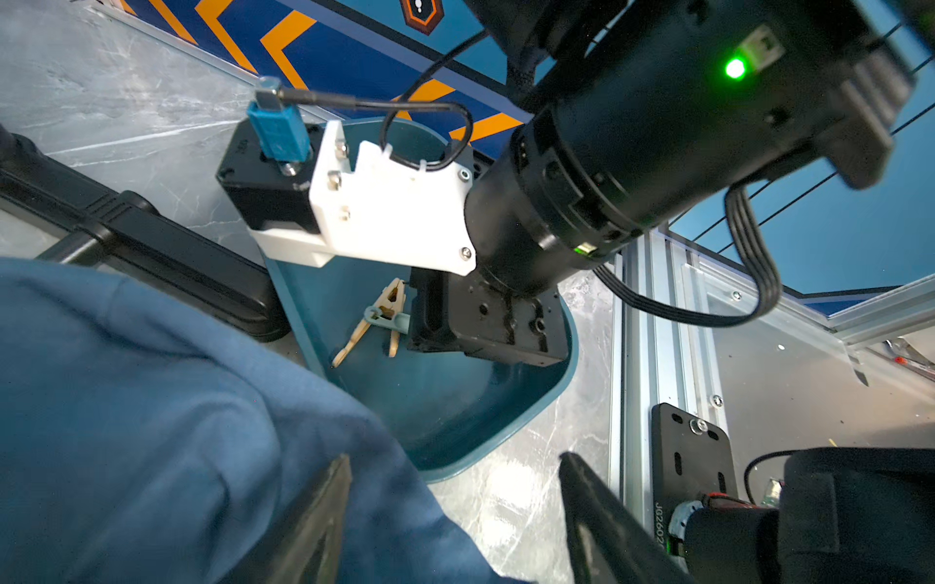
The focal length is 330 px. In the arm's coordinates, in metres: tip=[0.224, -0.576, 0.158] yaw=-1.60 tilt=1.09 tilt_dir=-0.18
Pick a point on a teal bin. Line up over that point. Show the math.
Teal bin: at (453, 402)
Going straight down, the gripper lands at: (416, 491)
Error right in the picture: about 0.035 m
Error up in the picture: about 0.058 m
Picture right, in the arm's axes = (cos(yaw), sin(yaw)) = (cos(-1.60), sin(-1.60)) = (-0.029, -1.000)
Picture up, in the arm's axes = (-sin(yaw), cos(yaw)) = (1.000, -0.029)
Move = error right * picture right + error up * picture up = 0.035 * (-0.029, -1.000) + 0.058 * (1.000, -0.029) = (0.057, -0.037) m
Target = tip + move = (0.224, -0.576) + (0.057, -0.037) = (0.281, -0.613) m
Length of the move = sqrt(0.057^2 + (-0.037)^2) = 0.068 m
Already lined up (within 0.02 m)? 0.068 >= 0.02, so no
